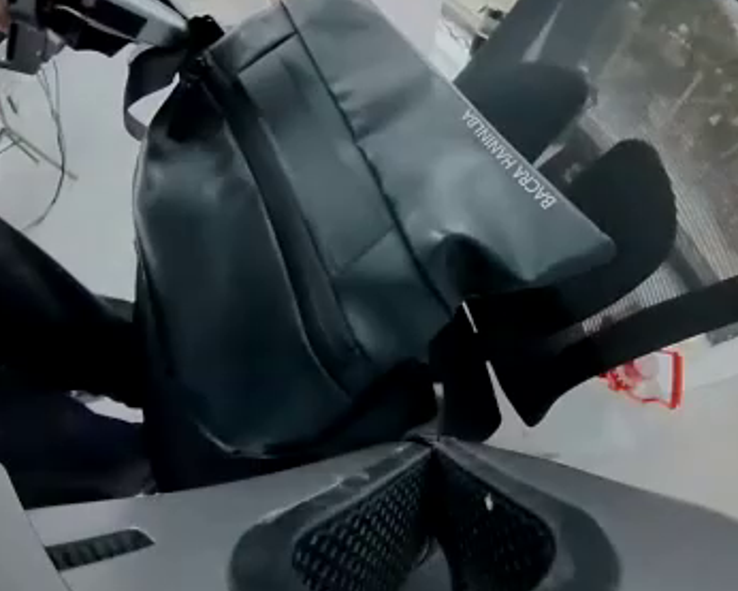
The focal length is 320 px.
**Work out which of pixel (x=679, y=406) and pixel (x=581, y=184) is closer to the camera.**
pixel (x=581, y=184)

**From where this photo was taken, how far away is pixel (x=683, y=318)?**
19.7 cm

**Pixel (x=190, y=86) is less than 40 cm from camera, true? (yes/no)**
yes

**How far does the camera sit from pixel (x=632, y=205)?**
23.0 cm

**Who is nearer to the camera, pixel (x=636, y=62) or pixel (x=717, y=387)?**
pixel (x=636, y=62)

